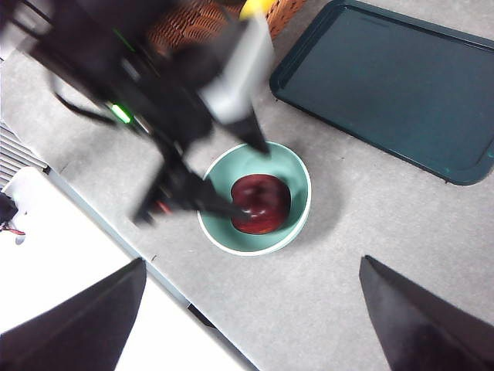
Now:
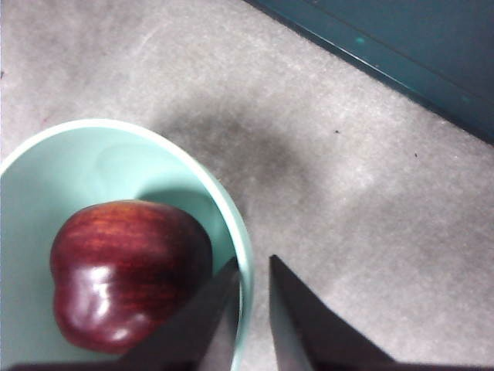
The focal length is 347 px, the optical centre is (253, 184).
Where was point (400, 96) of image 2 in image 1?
[367, 144]
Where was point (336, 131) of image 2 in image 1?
[342, 158]
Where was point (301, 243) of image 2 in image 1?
[328, 201]
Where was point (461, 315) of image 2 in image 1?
[397, 226]
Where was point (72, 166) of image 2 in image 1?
[239, 162]
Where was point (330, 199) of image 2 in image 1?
[340, 183]
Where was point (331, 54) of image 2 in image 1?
[340, 130]
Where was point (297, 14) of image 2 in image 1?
[326, 116]
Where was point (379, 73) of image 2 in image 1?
[358, 135]
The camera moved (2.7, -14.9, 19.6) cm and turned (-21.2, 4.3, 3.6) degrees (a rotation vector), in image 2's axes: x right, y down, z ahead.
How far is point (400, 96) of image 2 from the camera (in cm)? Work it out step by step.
Match in image 1: (367, 144)
Lens distortion: small
Corrected for the turn = (367, 144) rotated by (21.2, -4.3, -3.6) degrees = (343, -3)
Disparity in y = -3 - 96 = -99 px
Pixels from centre = -3 - 184 = -187 px
Depth = (focal length · move down - pixels from centre · move ahead) / disparity = (347 · (-14.9) - (-187) · 19.6) / (-99) = (-5170.3 - (-3665.2)) / (-99) = -1505.1 / (-99) = 15.2 cm
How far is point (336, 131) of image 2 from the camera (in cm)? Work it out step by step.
Match in image 1: (342, 158)
Lens distortion: small
Corrected for the turn = (342, 158) rotated by (21.2, -4.3, -3.6) degrees = (316, 15)
Disparity in y = 15 - 131 = -116 px
Pixels from centre = 15 - 184 = -169 px
Depth = (focal length · move down - pixels from centre · move ahead) / disparity = (347 · (-14.9) - (-169) · 19.6) / (-116) = (-5170.3 - (-3312.4)) / (-116) = -1857.9 / (-116) = 16.0 cm
